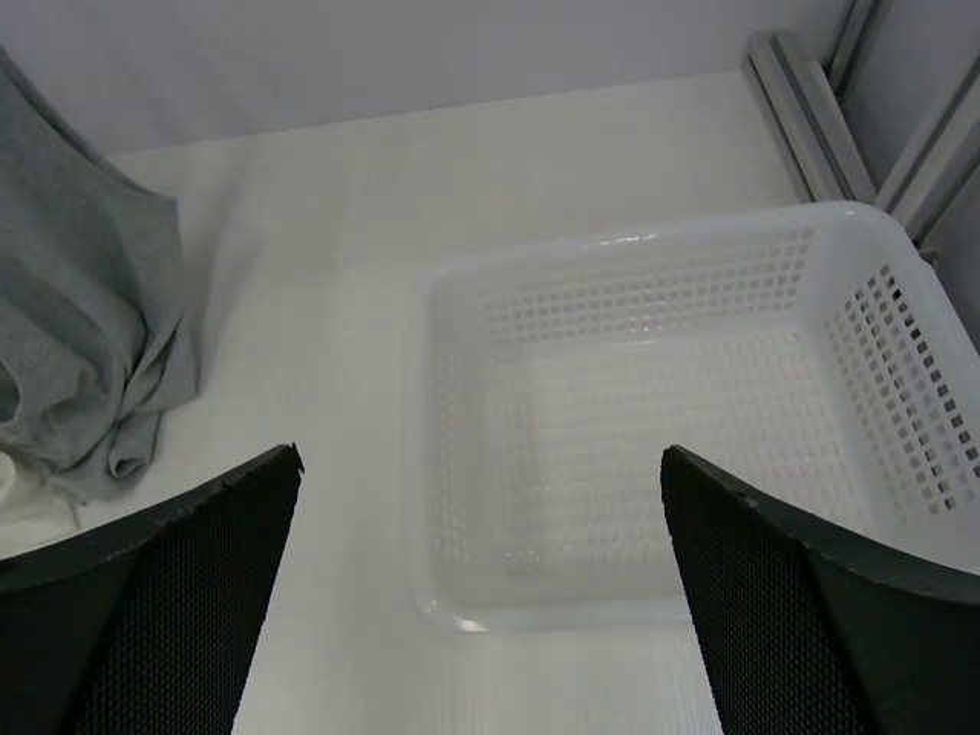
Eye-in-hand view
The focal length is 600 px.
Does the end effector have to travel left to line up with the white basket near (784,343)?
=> no
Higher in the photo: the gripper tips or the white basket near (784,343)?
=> the white basket near (784,343)
